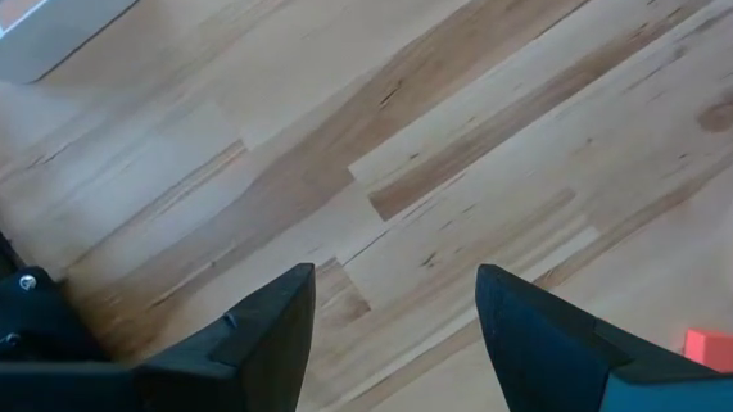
Prompt: dist the point at [462, 145] to the point at [704, 309] (millimetres)? Reply in plain English.
Response: About 197 millimeters.

Prompt: is the camera less than 400 millimeters away from the point at [218, 23]
True or false?
Response: true

Prompt: I need the actual distance from the point at [606, 329] to the point at [727, 212], not the on-screen one. Measure in millimetres. Reply in plain English.
Response: It comes to 282 millimeters.

Prompt: Estimate depth: the point at [462, 145]. Measure in millimetres. Reply in plain English.
Response: 273 millimeters.

Prompt: How far does the camera sit from the point at [704, 309] (millimetres)? Reply in plain English.
Response: 276 millimeters, roughly.

